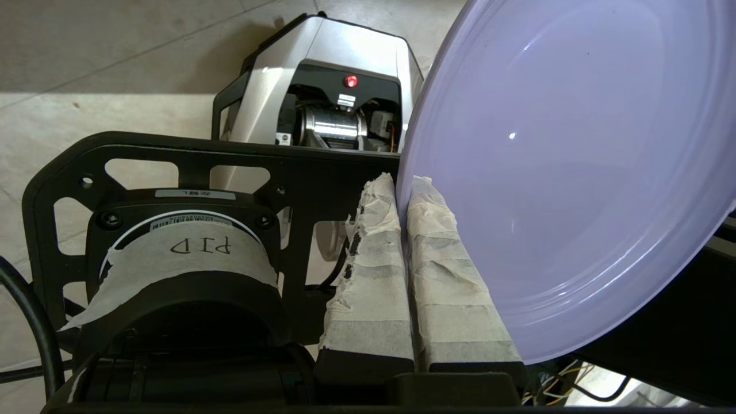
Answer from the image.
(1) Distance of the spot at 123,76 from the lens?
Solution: 844 millimeters
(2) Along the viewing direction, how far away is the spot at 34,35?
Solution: 732 millimeters
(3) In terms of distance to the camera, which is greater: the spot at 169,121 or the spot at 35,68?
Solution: The spot at 169,121
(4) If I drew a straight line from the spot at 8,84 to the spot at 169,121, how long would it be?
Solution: 296 millimeters
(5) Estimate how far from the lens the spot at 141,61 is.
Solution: 853 millimeters
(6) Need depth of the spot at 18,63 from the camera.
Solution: 742 millimeters
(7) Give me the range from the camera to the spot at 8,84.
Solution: 750 millimeters
